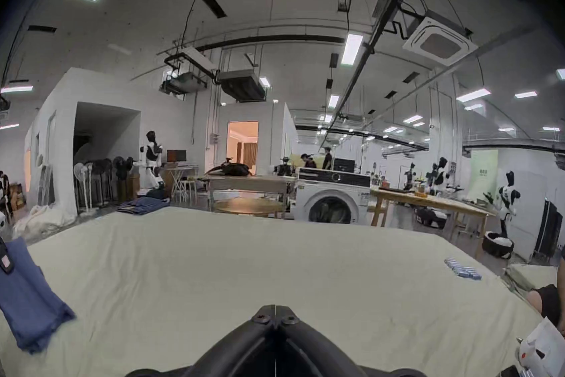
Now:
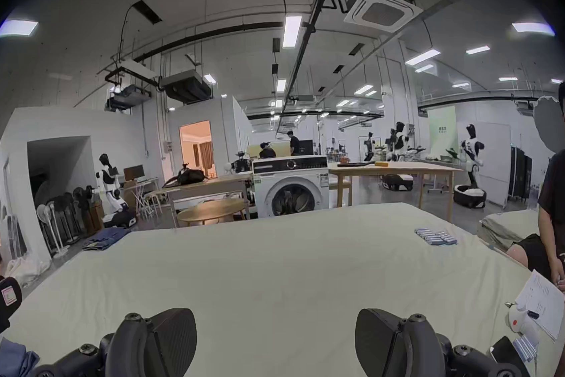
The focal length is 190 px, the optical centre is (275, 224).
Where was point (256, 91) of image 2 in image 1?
[308, 102]
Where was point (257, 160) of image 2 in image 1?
[303, 167]
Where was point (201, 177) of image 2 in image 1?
[246, 171]
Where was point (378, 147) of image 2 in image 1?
[418, 180]
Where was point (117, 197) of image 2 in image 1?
[156, 174]
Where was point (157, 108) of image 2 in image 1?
[210, 100]
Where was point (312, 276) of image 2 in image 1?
[346, 279]
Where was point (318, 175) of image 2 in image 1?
[359, 194]
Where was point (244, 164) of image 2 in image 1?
[287, 169]
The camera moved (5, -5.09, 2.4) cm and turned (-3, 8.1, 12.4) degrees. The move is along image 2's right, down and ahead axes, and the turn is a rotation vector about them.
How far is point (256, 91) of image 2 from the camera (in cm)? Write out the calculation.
Same point in image 1: (308, 102)
Lens distortion: too large to triangulate
Depth ~ 709.4 cm
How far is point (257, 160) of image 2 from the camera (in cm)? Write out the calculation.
Same point in image 1: (303, 167)
Lens distortion: small
With the camera's turn undone = (303, 167) rotated by (3, -8.1, -12.4) degrees = (262, 155)
Shift in x = 262 - 257 = 5 px, too small to triangulate
Depth ~ 138.1 cm
